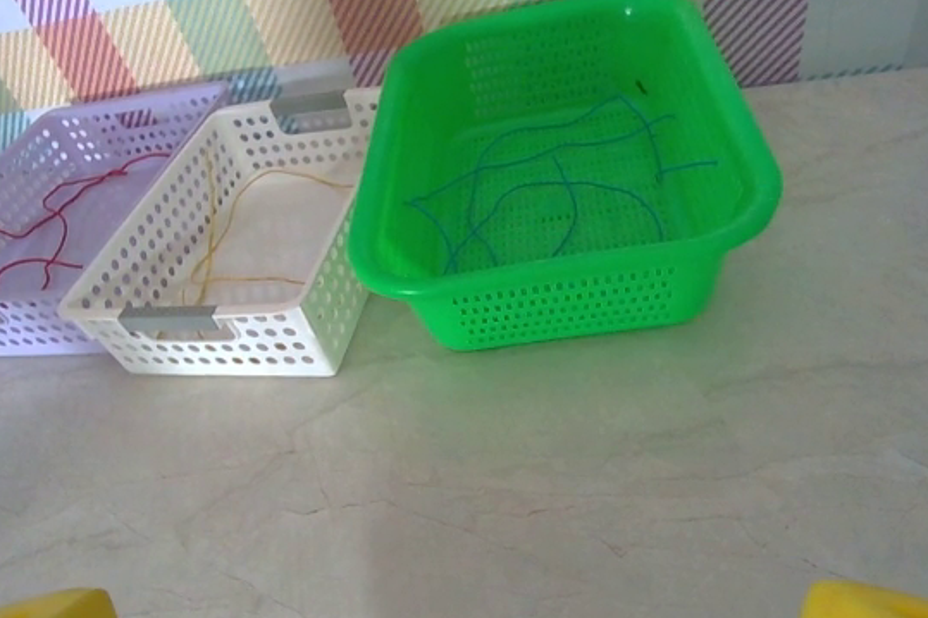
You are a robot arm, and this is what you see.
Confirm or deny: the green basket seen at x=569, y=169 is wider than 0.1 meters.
yes
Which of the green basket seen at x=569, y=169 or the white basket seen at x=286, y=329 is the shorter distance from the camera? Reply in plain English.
The white basket sits closer.
